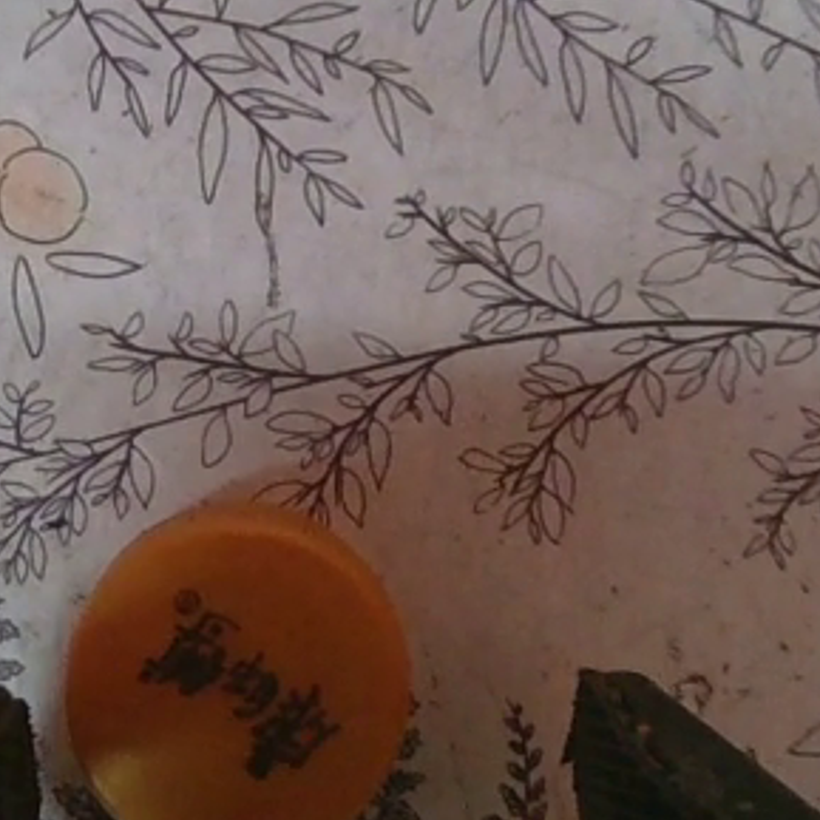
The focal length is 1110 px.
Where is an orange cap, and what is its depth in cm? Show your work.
Pixel: (236, 688)
Edge pixels: (66, 686), (410, 686)
Size in the image = 410 - 66 = 344 px
Physical size: about 2.9 cm
Depth = focal length * physical size / size in the image = 1110 * 2.9 / 344 = 9.4 cm
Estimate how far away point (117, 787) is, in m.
0.091
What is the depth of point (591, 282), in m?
0.106
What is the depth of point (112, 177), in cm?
10.7
